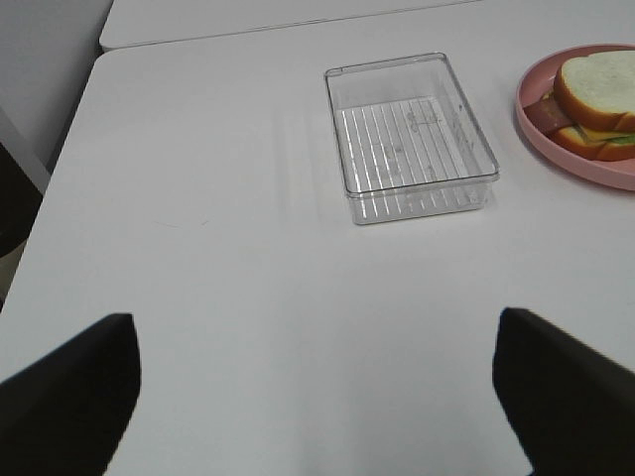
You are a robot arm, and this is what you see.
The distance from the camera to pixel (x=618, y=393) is 8.0 cm.
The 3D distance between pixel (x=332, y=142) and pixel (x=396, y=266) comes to 17.4 cm.
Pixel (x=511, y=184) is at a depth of 47.0 cm.
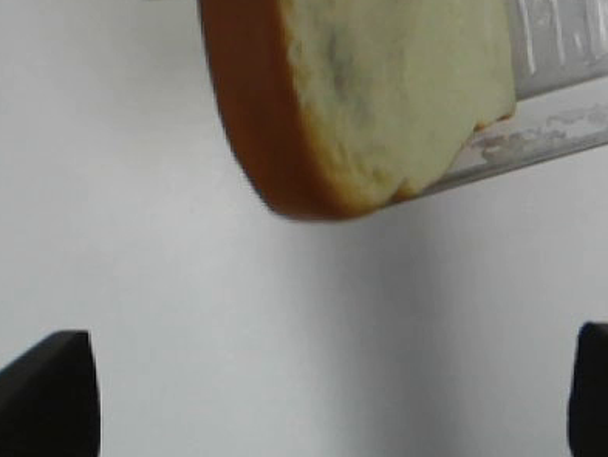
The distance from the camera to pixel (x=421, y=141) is 19.6 cm.
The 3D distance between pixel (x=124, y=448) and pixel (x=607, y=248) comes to 20.5 cm.
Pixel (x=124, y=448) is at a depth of 31.0 cm.
